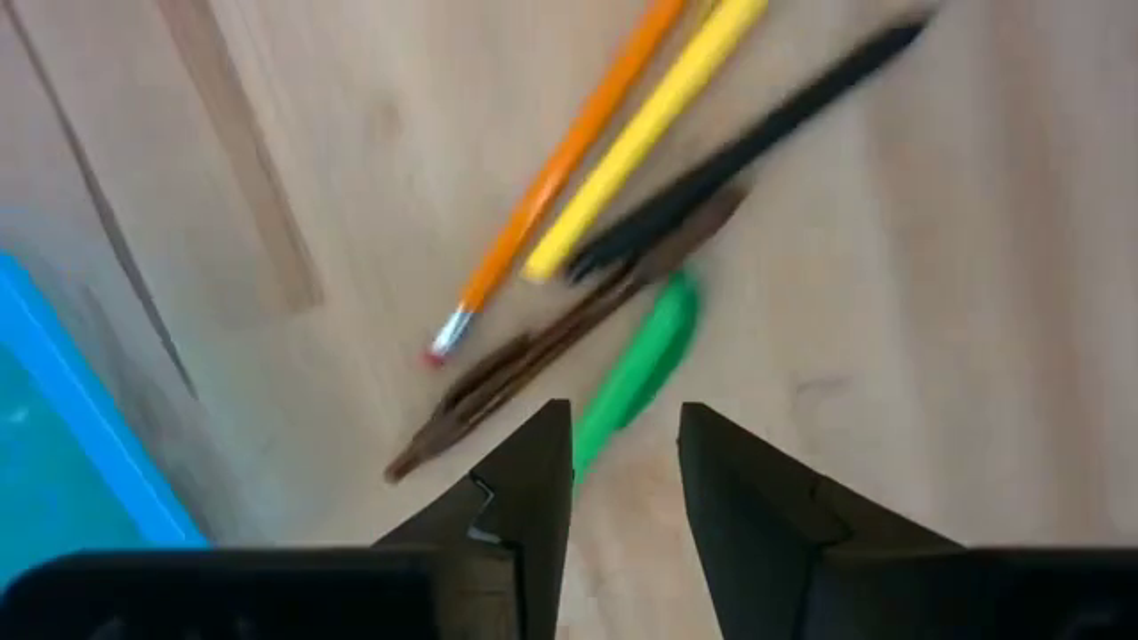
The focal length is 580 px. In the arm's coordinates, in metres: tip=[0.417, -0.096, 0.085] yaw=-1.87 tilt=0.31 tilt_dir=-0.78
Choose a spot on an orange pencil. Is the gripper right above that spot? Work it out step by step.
Orange pencil: pixel (553, 178)
Where the gripper would land: (567, 363)
Offset right in the image ≈ -0.006 m
Offset up in the image ≈ 0.060 m
Image right, in the arm's axes = (cos(yaw), sin(yaw)) = (cos(-1.87), sin(-1.87)) = (-0.295, -0.956)
Image up, in the arm's axes = (-sin(yaw), cos(yaw)) = (0.956, -0.295)
Move = offset right · image right + offset up · image up = -0.006 · (-0.295, -0.956) + 0.060 · (0.956, -0.295) = (0.059, -0.012) m
Target = tip + move = (0.417, -0.096) + (0.059, -0.012) = (0.476, -0.108) m
Distance to move = √(0.059² + (-0.012)²) = 0.060 m
Lined up (within 0.02 m)? 0.060 ≥ 0.02, so no
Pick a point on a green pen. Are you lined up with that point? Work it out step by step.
Green pen: pixel (642, 356)
Where the gripper would land: (567, 363)
Offset right in the image ≈ 0.024 m
Offset up in the image ≈ 0.003 m
Image right, in the arm's axes = (cos(yaw), sin(yaw)) = (cos(-1.87), sin(-1.87)) = (-0.295, -0.956)
Image up, in the arm's axes = (-sin(yaw), cos(yaw)) = (0.956, -0.295)
Move = offset right · image right + offset up · image up = 0.024 · (-0.295, -0.956) + 0.003 · (0.956, -0.295) = (-0.004, -0.024) m
Target = tip + move = (0.417, -0.096) + (-0.004, -0.024) = (0.413, -0.120) m
Distance to move = √((-0.004)² + (-0.024)²) = 0.024 m
Lined up (within 0.02 m)? 0.024 ≥ 0.02, so no
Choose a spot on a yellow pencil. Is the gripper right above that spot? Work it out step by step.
Yellow pencil: pixel (649, 132)
Where the gripper would land: (567, 363)
Offset right in the image ≈ 0.025 m
Offset up in the image ≈ 0.075 m
Image right, in the arm's axes = (cos(yaw), sin(yaw)) = (cos(-1.87), sin(-1.87)) = (-0.295, -0.956)
Image up, in the arm's axes = (-sin(yaw), cos(yaw)) = (0.956, -0.295)
Move = offset right · image right + offset up · image up = 0.025 · (-0.295, -0.956) + 0.075 · (0.956, -0.295) = (0.064, -0.046) m
Target = tip + move = (0.417, -0.096) + (0.064, -0.046) = (0.481, -0.142) m
Distance to move = √(0.064² + (-0.046)²) = 0.079 m
Lined up (within 0.02 m)? 0.079 ≥ 0.02, so no
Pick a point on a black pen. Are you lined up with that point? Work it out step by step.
Black pen: pixel (747, 144)
Where the gripper would land: (567, 363)
Offset right in the image ≈ 0.061 m
Offset up in the image ≈ 0.073 m
Image right, in the arm's axes = (cos(yaw), sin(yaw)) = (cos(-1.87), sin(-1.87)) = (-0.295, -0.956)
Image up, in the arm's axes = (-sin(yaw), cos(yaw)) = (0.956, -0.295)
Move = offset right · image right + offset up · image up = 0.061 · (-0.295, -0.956) + 0.073 · (0.956, -0.295) = (0.052, -0.080) m
Target = tip + move = (0.417, -0.096) + (0.052, -0.080) = (0.469, -0.176) m
Distance to move = √(0.052² + (-0.080)²) = 0.095 m
Lined up (within 0.02 m)? 0.095 ≥ 0.02, so no
